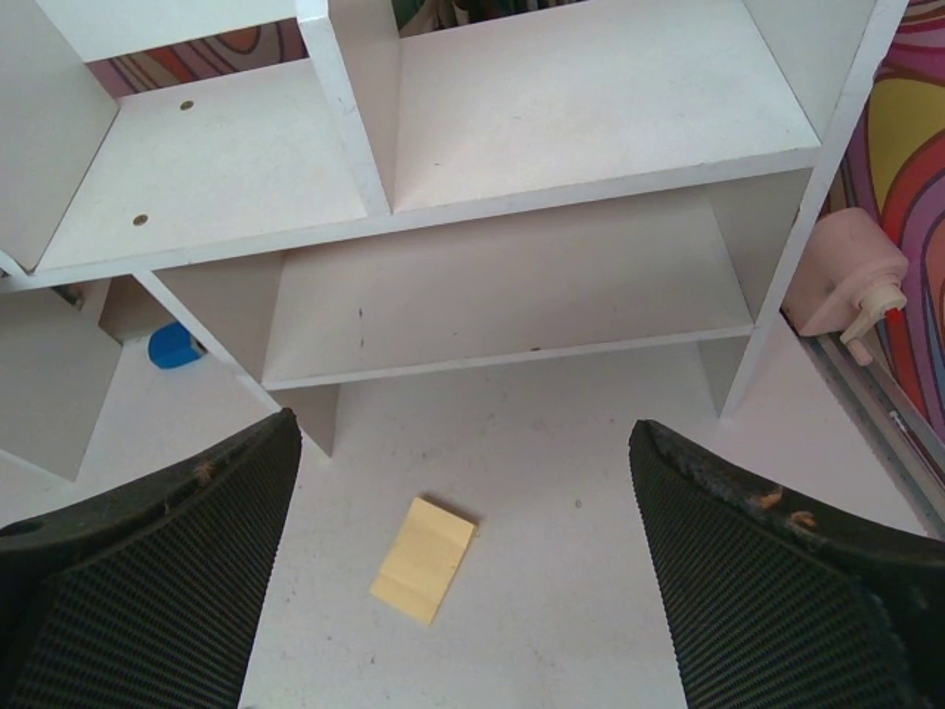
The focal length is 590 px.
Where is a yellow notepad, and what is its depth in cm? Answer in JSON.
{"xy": [421, 564], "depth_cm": 41.9}
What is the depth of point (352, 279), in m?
0.418
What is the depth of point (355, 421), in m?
0.499
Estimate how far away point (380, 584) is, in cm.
41.9
